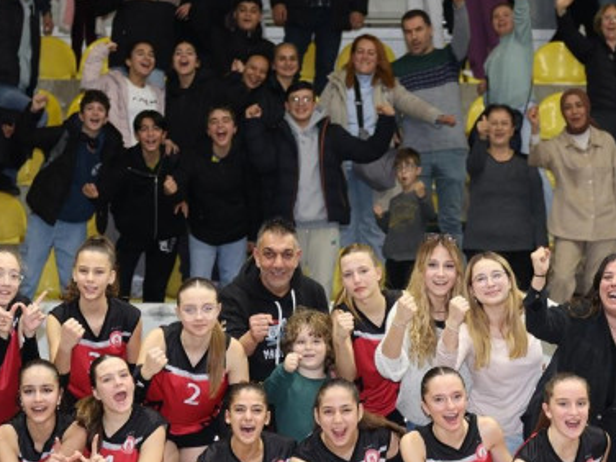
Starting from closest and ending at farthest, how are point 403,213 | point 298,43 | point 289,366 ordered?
point 289,366
point 403,213
point 298,43

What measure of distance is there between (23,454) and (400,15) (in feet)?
26.4

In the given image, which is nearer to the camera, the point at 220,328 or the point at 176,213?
the point at 220,328

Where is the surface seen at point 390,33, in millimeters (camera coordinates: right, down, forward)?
(736, -1756, 14114)

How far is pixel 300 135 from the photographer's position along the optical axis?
377 inches

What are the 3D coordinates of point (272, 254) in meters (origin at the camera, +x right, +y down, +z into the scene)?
(-0.16, 0.11, 7.26)

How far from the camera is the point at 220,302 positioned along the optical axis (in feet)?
24.6

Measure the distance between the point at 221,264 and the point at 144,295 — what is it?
0.56m

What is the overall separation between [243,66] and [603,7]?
2.50 metres

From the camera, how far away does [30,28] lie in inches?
426

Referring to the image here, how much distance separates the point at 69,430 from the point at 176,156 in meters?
2.94

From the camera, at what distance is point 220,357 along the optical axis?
23.2 ft

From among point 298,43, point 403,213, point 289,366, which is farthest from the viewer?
point 298,43

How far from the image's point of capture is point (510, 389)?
277 inches

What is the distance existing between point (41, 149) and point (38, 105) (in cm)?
33

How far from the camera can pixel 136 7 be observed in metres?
10.7

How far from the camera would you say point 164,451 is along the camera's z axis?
7128 millimetres

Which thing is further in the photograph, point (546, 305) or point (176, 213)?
point (176, 213)

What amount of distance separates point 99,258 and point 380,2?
764 cm

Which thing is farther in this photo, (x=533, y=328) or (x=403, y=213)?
(x=403, y=213)

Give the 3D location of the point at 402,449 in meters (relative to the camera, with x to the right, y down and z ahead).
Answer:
(0.40, 0.93, 6.75)

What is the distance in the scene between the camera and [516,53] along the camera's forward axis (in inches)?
403

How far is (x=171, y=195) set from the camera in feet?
30.9
